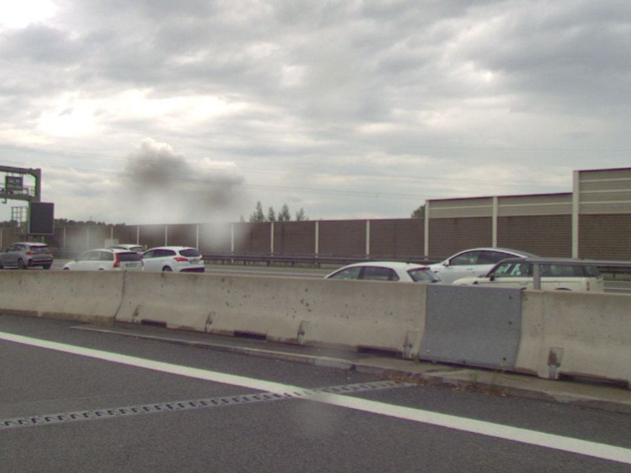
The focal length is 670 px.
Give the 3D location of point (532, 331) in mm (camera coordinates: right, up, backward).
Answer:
(2105, -899, -6745)

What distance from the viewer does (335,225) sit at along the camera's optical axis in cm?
4198

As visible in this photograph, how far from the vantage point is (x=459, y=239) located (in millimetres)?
36464

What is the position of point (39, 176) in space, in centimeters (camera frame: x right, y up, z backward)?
(-2651, 561, -6249)

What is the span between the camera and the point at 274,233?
4531cm

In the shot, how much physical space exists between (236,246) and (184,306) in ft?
125

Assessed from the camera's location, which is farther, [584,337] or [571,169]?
[571,169]

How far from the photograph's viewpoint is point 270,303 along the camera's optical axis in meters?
8.80

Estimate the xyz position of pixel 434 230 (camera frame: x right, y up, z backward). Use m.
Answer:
(6.47, 0.31, -37.43)

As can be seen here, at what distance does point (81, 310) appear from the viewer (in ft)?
36.6

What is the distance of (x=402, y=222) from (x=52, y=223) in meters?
38.6

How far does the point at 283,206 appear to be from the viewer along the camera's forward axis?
69.0 meters

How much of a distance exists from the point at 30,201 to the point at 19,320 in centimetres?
5511

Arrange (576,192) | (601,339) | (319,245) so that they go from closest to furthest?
(601,339) → (576,192) → (319,245)

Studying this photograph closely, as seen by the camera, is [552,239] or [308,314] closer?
[308,314]

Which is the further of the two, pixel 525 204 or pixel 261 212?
pixel 261 212

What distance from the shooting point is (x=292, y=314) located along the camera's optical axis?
8.48 metres

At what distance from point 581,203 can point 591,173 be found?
55.6 inches

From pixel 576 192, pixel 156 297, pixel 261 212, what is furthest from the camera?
pixel 261 212

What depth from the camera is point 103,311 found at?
10809mm

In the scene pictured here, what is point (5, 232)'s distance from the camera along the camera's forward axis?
229 ft

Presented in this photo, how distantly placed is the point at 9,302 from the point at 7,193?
5339 centimetres

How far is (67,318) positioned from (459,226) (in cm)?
2805
